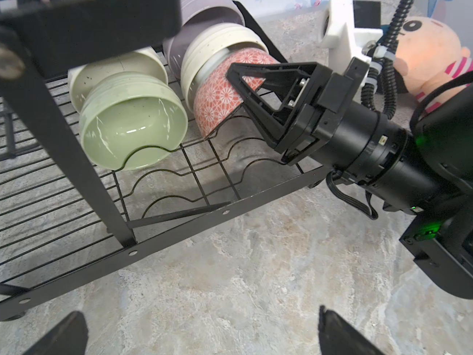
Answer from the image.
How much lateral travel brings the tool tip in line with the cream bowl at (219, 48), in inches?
Right by 0.6 in.
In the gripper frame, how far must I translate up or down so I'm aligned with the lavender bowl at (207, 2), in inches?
Up by 5.3 in.
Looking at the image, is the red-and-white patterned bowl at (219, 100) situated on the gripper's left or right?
Right.
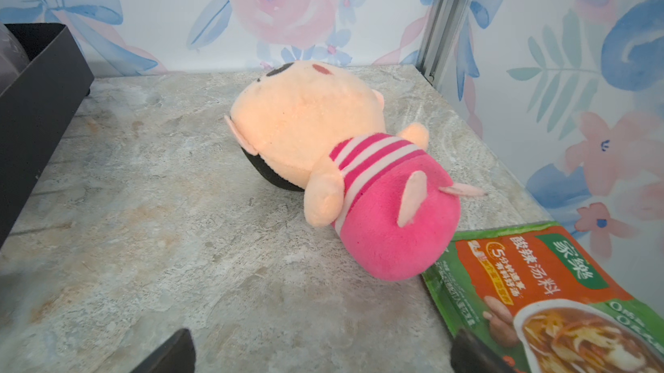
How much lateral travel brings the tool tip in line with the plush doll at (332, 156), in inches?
Right by 0.1 in.
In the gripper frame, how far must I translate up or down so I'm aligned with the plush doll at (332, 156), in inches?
Up by 1.0 in.
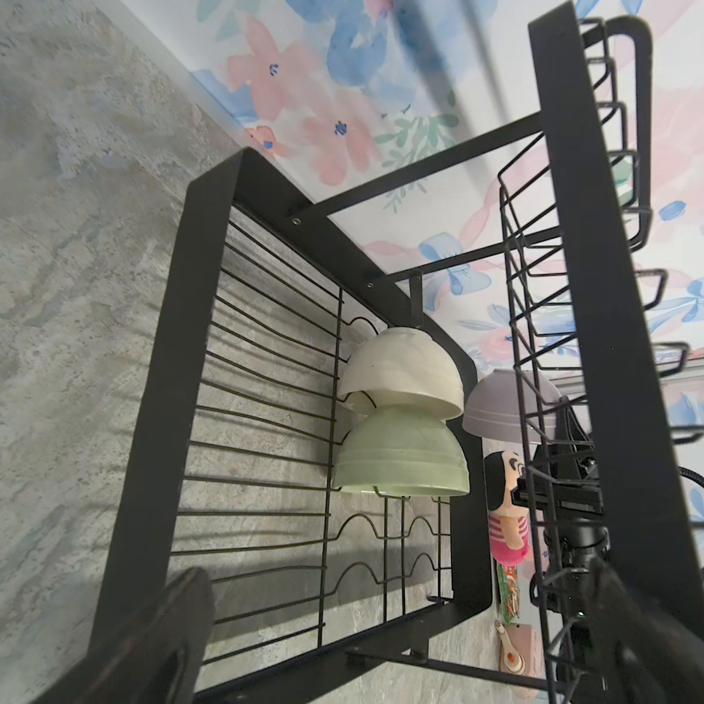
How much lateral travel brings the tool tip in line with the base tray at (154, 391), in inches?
Left by 4.8 in.
